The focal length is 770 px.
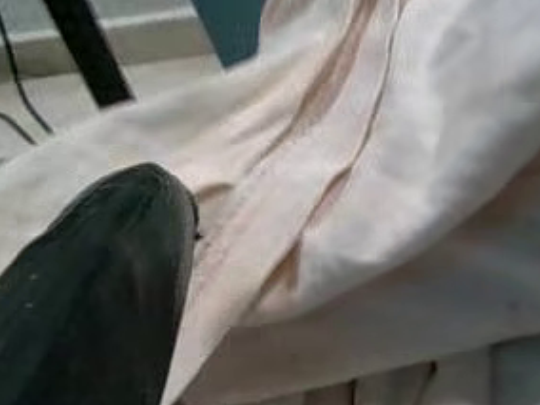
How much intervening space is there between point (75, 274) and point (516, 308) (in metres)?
0.073

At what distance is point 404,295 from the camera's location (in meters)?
0.121

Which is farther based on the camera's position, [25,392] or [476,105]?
[476,105]

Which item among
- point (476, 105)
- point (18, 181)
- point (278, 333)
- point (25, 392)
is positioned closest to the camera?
point (25, 392)

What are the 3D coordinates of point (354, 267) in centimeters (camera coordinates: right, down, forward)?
(1.2, 0.9, 10.9)

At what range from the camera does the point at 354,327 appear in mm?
125

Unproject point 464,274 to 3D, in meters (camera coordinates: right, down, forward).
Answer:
(0.031, 0.012, 0.120)

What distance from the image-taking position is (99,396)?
73 millimetres

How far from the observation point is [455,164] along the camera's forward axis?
0.102 metres

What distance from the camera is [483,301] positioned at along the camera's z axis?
121 mm

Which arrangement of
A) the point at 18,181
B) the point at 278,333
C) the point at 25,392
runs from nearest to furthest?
1. the point at 25,392
2. the point at 278,333
3. the point at 18,181

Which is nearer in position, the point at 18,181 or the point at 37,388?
the point at 37,388

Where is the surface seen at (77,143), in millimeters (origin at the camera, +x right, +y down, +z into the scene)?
(-42, -13, 178)

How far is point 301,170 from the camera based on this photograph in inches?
5.17

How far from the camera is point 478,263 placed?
118 mm

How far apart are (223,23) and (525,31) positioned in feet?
0.842

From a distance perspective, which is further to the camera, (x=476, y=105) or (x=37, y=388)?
(x=476, y=105)

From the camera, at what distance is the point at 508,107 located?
94mm

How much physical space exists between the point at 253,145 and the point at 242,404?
4.8 cm

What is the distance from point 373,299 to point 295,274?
15 millimetres

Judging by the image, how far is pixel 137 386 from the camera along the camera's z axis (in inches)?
3.22
